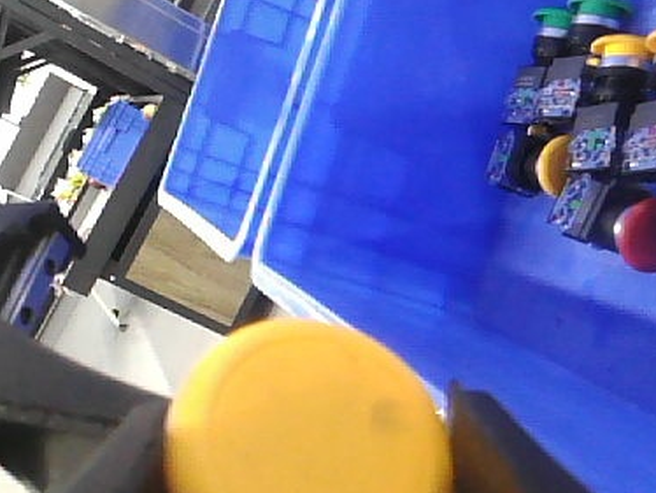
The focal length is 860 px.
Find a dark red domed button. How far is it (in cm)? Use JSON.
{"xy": [655, 228], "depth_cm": 43.2}
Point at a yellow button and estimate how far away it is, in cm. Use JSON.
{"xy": [311, 472], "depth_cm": 10.8}
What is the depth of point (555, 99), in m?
0.53
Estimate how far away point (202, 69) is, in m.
1.01
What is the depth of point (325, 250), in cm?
56.8
